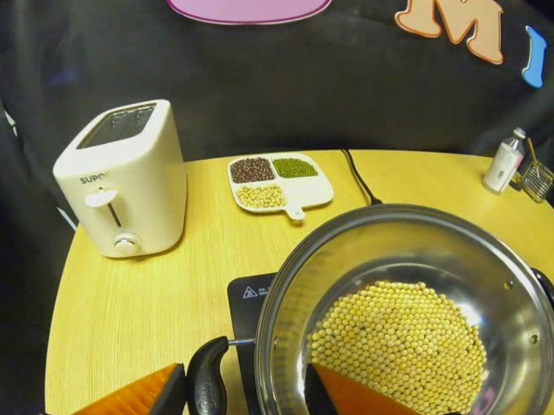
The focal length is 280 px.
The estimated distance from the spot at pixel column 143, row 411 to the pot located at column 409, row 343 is 20.5 cm.
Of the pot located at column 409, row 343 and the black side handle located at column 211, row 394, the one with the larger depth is the pot.
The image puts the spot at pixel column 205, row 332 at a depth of 24.5 cm.
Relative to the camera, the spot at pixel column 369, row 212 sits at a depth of 20.9 cm.
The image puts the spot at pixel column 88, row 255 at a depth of 30.5 cm.
